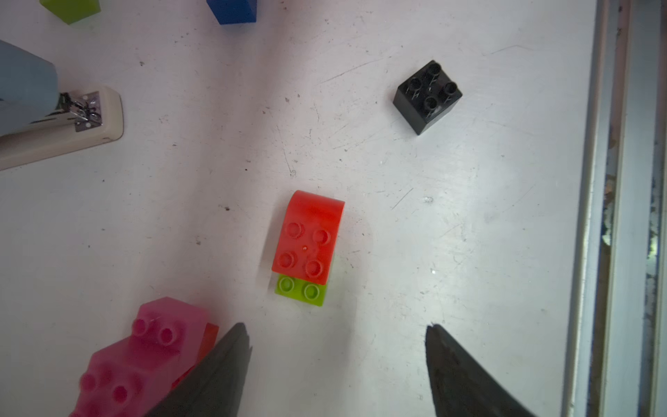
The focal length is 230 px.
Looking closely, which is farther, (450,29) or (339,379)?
(450,29)

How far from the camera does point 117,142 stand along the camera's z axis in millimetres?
186

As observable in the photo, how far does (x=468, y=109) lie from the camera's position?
0.571ft

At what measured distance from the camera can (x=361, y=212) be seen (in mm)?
168

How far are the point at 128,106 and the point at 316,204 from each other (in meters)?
0.18

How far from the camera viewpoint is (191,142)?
182mm

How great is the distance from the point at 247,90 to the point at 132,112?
9.5cm

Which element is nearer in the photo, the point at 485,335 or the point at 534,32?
the point at 485,335

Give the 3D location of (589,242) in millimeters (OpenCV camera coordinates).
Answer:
(173, 24, 158)

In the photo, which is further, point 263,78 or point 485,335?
point 263,78

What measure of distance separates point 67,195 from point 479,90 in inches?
12.90

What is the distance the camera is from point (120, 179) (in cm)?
18.2

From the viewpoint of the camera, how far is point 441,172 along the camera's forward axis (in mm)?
169

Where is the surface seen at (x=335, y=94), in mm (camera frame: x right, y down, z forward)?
(1, -80, 180)

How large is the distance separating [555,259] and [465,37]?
0.17m

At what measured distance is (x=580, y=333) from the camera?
15.1 centimetres

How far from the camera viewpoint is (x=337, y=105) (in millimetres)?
179

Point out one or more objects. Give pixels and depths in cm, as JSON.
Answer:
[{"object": "red brick", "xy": [308, 237], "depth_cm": 13.4}, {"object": "tabletop", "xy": [180, 217], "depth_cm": 17.5}, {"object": "lime brick", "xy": [301, 291], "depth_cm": 14.4}]
